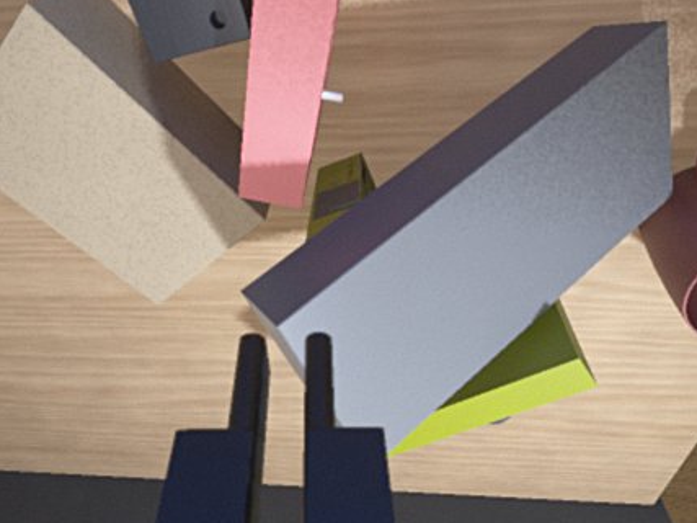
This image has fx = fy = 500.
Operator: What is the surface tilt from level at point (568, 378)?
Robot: around 0 deg
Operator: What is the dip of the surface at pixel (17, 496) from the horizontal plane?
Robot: around 90 deg
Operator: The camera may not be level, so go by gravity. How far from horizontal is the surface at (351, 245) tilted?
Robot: around 90 deg
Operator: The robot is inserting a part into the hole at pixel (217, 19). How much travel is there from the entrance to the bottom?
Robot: around 1.2 cm
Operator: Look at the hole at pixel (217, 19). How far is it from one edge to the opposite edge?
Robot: around 0.8 cm
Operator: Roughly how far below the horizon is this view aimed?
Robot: around 53 deg
